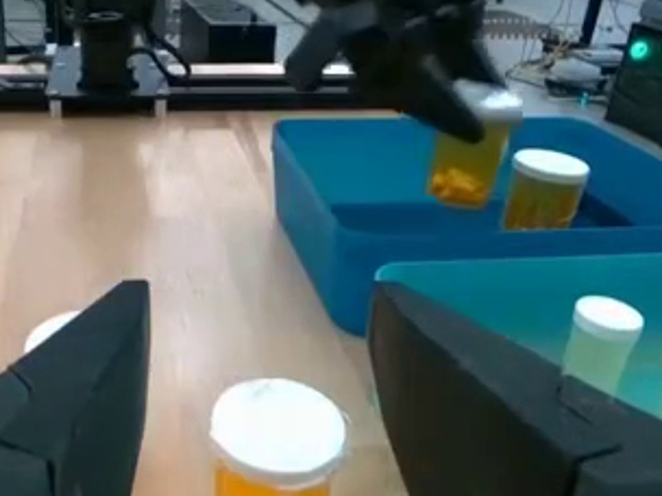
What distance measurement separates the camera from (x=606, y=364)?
333mm

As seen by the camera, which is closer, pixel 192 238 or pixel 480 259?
pixel 480 259

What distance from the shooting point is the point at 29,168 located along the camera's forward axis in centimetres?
51.7

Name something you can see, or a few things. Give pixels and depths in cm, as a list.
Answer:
- orange medicine bottle (469, 159): 44.5 cm

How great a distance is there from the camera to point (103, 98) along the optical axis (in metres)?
0.62

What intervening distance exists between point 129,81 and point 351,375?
0.41m

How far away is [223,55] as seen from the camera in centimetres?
219.8

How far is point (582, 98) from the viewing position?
3.28m

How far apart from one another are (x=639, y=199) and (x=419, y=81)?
0.20 metres

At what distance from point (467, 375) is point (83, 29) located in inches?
24.66

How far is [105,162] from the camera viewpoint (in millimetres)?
544

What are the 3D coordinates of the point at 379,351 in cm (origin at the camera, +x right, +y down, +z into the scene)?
(0.6, 1.4, 10.3)

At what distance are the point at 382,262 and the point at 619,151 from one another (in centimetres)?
25.4

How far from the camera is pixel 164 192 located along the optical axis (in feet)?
1.68

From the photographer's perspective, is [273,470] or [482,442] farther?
[273,470]

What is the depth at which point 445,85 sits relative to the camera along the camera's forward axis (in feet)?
1.37

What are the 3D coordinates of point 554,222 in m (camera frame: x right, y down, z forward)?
(0.137, -0.017, 0.478)

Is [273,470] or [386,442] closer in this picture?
[273,470]
